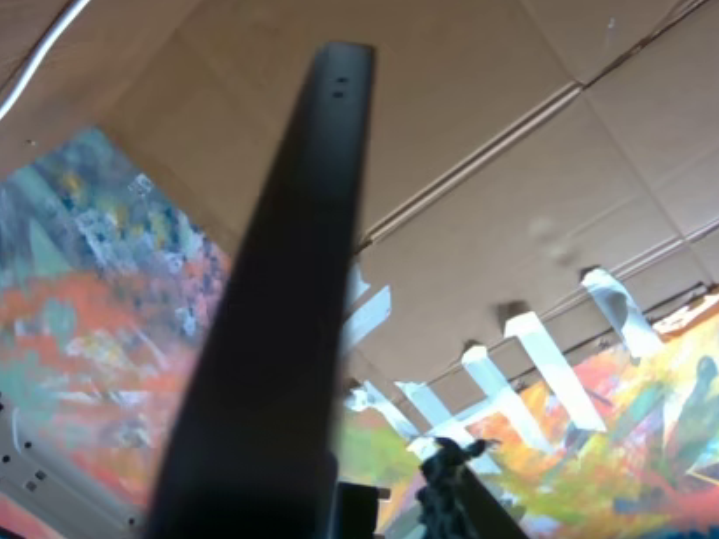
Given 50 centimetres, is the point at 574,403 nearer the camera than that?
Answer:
nope
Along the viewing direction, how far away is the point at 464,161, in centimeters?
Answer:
90.7 centimetres
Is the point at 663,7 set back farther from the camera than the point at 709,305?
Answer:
nope
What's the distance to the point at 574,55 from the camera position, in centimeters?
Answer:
82.1 centimetres
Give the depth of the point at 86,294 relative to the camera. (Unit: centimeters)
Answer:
110.3 centimetres
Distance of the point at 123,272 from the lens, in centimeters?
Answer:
107.2 centimetres
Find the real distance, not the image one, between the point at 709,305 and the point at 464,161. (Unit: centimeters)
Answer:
49.1 centimetres
